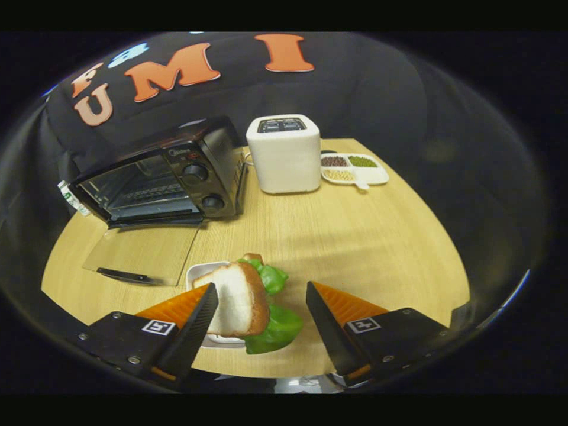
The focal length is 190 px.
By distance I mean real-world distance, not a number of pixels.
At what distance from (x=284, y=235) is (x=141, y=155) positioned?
0.845 feet

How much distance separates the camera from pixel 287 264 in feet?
0.88

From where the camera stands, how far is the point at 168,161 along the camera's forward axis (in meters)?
0.21

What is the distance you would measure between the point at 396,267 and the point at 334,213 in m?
0.15

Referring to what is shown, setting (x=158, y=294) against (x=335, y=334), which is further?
(x=158, y=294)

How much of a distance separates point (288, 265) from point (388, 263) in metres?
0.15

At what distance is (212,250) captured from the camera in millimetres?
292

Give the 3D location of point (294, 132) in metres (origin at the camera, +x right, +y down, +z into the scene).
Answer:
(0.019, -0.145, 0.282)

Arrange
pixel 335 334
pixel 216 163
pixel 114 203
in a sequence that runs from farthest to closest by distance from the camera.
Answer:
pixel 114 203 > pixel 216 163 > pixel 335 334

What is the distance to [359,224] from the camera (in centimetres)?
31.0

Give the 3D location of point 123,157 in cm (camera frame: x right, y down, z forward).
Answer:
(-24.3, -10.4, 21.1)

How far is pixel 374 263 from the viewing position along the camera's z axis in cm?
25.7

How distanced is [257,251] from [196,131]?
22.0cm

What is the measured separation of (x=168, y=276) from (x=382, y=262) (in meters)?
0.34

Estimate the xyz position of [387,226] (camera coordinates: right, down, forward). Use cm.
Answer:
(18.1, 2.4, 30.3)

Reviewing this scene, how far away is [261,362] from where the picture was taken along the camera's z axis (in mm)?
170

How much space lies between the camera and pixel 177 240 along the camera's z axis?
31.6cm

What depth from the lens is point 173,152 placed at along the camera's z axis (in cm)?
20.6

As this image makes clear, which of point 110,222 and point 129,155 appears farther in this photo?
point 110,222

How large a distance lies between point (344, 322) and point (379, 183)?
37.4 cm

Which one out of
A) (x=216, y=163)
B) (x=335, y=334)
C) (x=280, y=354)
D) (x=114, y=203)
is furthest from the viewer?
(x=114, y=203)

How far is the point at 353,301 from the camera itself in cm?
10.6
